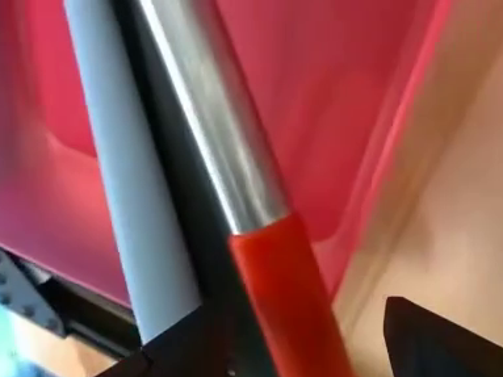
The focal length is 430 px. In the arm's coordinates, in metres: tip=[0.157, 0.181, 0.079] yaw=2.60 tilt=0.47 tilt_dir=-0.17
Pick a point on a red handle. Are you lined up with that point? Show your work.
Red handle: pixel (286, 315)
Going straight down, the gripper lands at: (309, 314)
Error right in the image: about -0.004 m
Error up in the image: about 0.001 m
Image right, in the arm's axes = (cos(yaw), sin(yaw)) = (cos(2.60), sin(2.60)) = (-0.857, 0.516)
Image up, in the arm's axes = (-sin(yaw), cos(yaw)) = (-0.516, -0.857)
Move = error right * image right + error up * image up = -0.004 * (-0.857, 0.516) + 0.001 * (-0.516, -0.857) = (0.003, -0.003) m
Target = tip + move = (0.157, 0.181) + (0.003, -0.003) = (0.160, 0.178) m
Distance to move = sqrt(0.003^2 + (-0.003)^2) = 0.004 m
Lined up (within 0.02 m)? 0.004 < 0.02, so yes
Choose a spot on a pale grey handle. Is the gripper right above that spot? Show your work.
Pale grey handle: pixel (116, 197)
Going straight down, the gripper lands at: (309, 314)
Error right in the image: about -0.058 m
Error up in the image: about 0.022 m
Image right, in the arm's axes = (cos(yaw), sin(yaw)) = (cos(2.60), sin(2.60)) = (-0.857, 0.516)
Image up, in the arm's axes = (-sin(yaw), cos(yaw)) = (-0.516, -0.857)
Move = error right * image right + error up * image up = -0.058 * (-0.857, 0.516) + 0.022 * (-0.516, -0.857) = (0.038, -0.049) m
Target = tip + move = (0.157, 0.181) + (0.038, -0.049) = (0.195, 0.132) m
Distance to move = sqrt(0.038^2 + (-0.049)^2) = 0.062 m
Lined up (within 0.02 m)? 0.062 >= 0.02, so no
